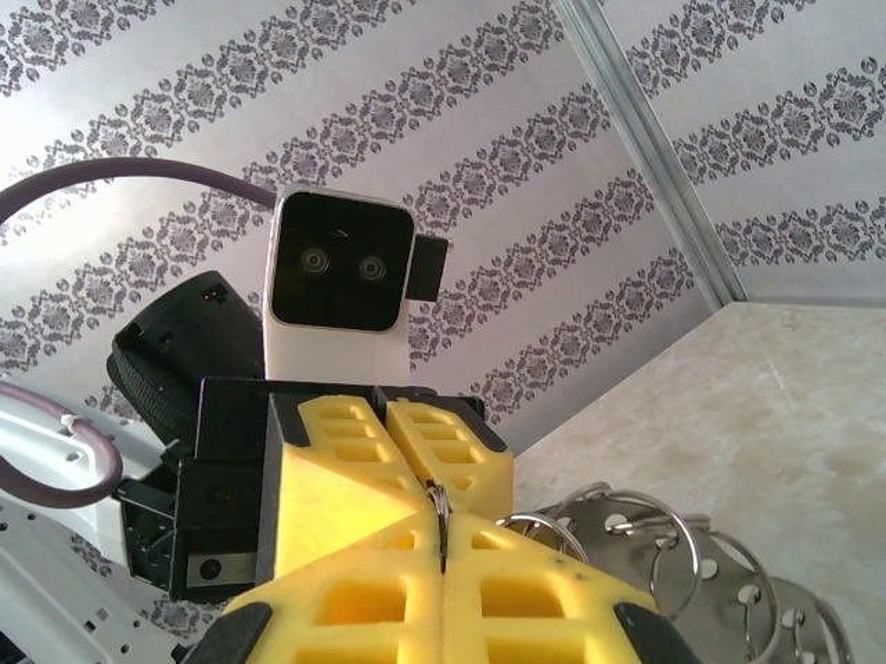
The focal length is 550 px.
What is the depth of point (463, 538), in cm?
8.0
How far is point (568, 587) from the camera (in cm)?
6.8
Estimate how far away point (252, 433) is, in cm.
16.2
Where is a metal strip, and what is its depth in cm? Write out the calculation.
Position in the image: (586, 24)
Endpoints: (636, 157), (667, 141)
Size in pixels = √((667 − 636)² + (157 − 141)²) = 35 px
Physical size ≈ 4.6 cm
Distance from the camera = focal length × physical size ÷ size in pixels = 550 × 4.6 ÷ 35 = 72.3 cm
